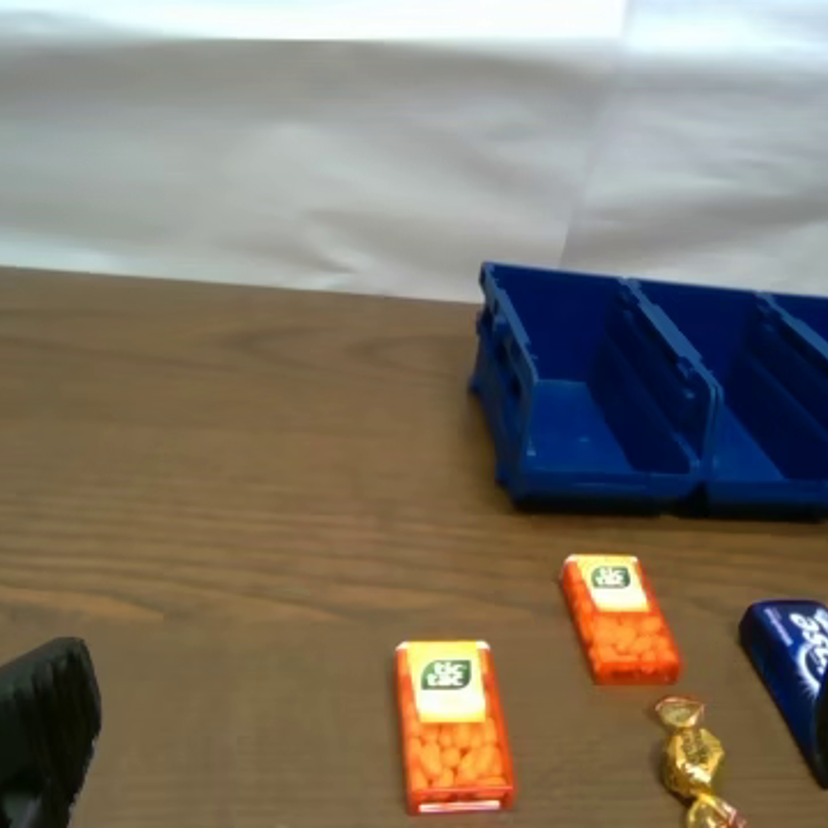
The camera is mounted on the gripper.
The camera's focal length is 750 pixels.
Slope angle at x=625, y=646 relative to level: 8°
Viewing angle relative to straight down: 58°
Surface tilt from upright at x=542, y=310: 4°
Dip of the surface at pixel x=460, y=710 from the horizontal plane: 5°
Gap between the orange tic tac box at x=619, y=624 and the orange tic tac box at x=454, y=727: 1.8 inches
